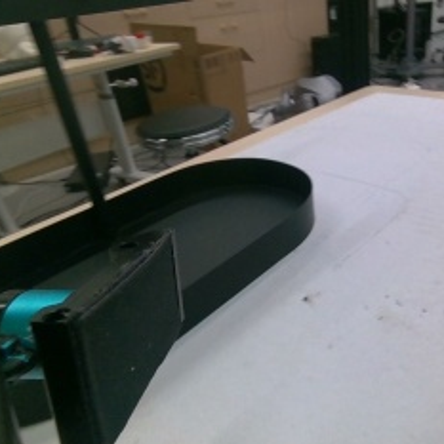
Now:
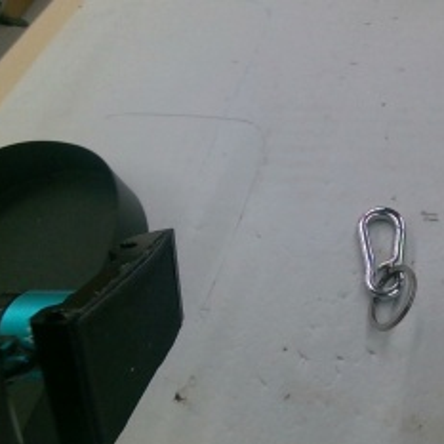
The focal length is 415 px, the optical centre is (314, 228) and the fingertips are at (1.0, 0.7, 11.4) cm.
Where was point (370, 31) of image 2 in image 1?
out of view
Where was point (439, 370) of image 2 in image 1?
out of view
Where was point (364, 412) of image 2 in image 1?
[433, 339]
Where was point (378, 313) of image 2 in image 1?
out of view
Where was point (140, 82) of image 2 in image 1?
[332, 161]
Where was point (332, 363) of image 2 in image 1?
[418, 311]
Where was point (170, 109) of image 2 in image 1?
[347, 176]
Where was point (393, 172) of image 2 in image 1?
out of view
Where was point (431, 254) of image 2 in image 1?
out of view
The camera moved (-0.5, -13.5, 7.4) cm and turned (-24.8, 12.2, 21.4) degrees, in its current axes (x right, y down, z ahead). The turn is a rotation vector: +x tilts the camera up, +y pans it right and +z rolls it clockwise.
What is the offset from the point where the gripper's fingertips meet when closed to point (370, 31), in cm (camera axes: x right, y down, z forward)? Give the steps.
Same point in image 1: out of view, so can't triangulate
Depth ≈ 29.1 cm
Right of the camera = (x − centre x) × depth ÷ focal length = (370 − 314) × 29.1 ÷ 415 = 3.9 cm
Down from the camera = (y − centre y) × depth ÷ focal length = (31 − 228) × 29.1 ÷ 415 = -13.8 cm
From the fingertips = (right, down, depth) − fingertips = (3.9, -13.8, 29.1) − (1.0, 0.7, 11.4) = (2.9, -14.5, 17.7) cm
Is that point where the fingertips would close? no
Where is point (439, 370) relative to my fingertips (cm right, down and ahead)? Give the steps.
Same point in image 1: out of view, so can't triangulate
Depth ≈ 17.1 cm
Right of the camera = (x − centre x) × depth ÷ focal length = (439 − 314) × 17.1 ÷ 415 = 5.2 cm
Down from the camera = (y − centre y) × depth ÷ focal length = (370 − 228) × 17.1 ÷ 415 = 5.9 cm
From the fingertips = (right, down, depth) − fingertips = (5.2, 5.9, 17.1) − (1.0, 0.7, 11.4) = (4.2, 5.2, 5.7) cm
Is that point where the fingertips would close? no
